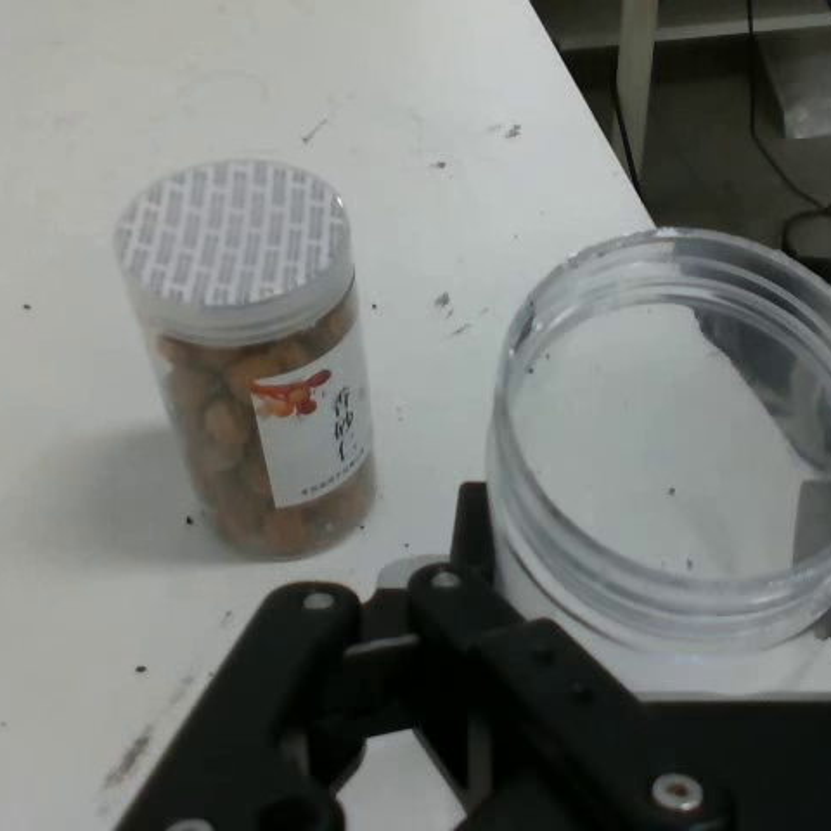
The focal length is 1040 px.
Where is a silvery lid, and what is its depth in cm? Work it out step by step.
Location: (232, 250)
Opposite edges: (118, 263), (349, 242)
Apparent size = sqrt((349 - 118)**2 + (263 - 242)**2) = 232 px
Actual size ~ 6.2 cm
Distance from the camera = focal length * actual size / apparent size = 1040 * 6.2 / 232 = 27.8 cm
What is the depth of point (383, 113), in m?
0.549
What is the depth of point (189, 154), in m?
0.521
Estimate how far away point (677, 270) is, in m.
0.185
